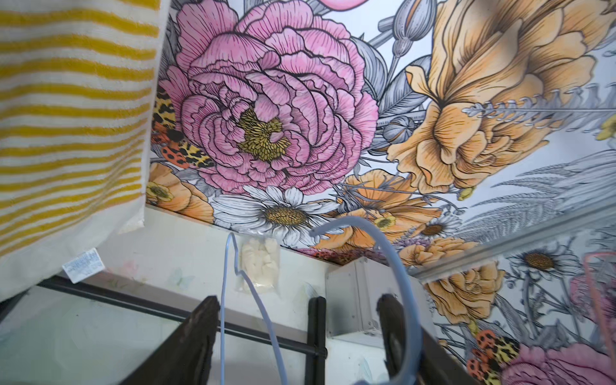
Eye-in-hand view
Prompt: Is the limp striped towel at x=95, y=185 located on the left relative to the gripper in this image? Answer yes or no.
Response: Yes.

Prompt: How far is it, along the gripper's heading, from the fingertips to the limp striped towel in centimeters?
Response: Around 12 centimeters.

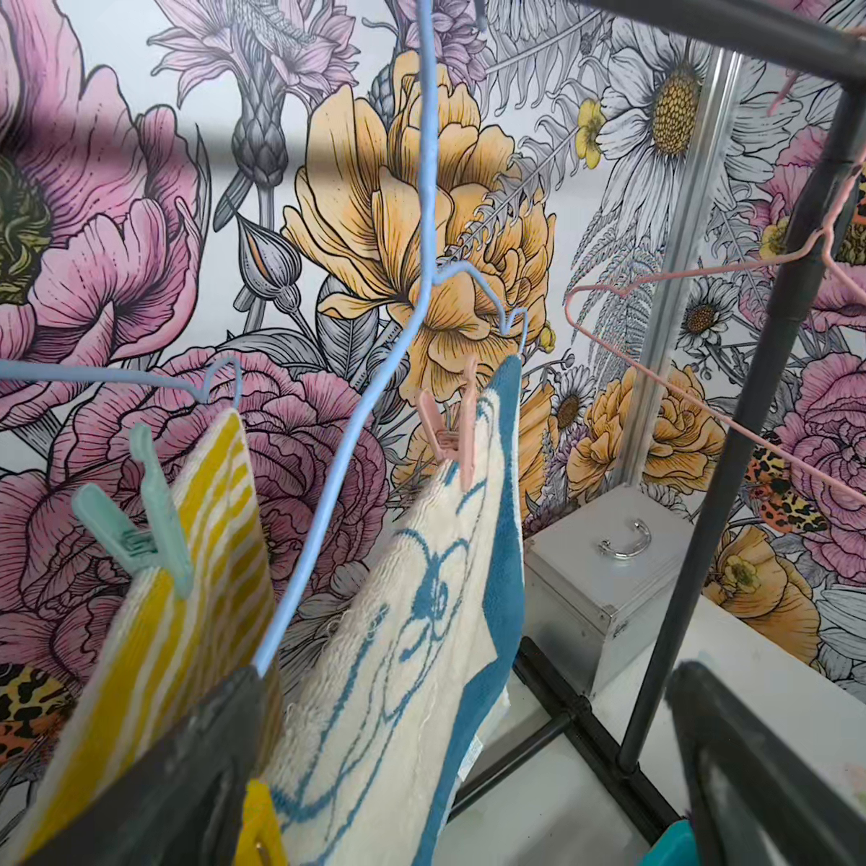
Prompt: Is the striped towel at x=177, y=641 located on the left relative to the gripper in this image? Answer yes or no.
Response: Yes.

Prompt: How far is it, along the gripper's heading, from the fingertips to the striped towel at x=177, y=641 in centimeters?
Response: Around 6 centimeters.

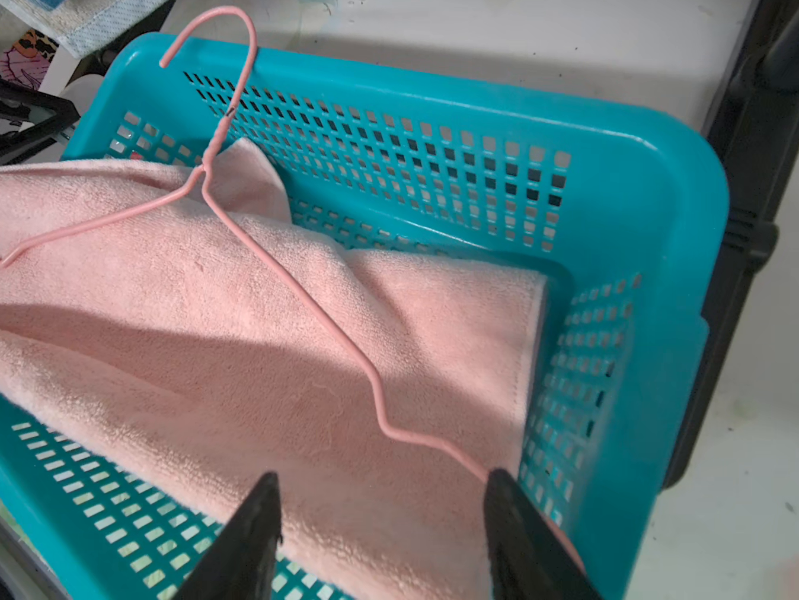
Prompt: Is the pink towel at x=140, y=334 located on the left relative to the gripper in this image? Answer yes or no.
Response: Yes.

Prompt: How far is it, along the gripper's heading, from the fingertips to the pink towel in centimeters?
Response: Around 14 centimeters.

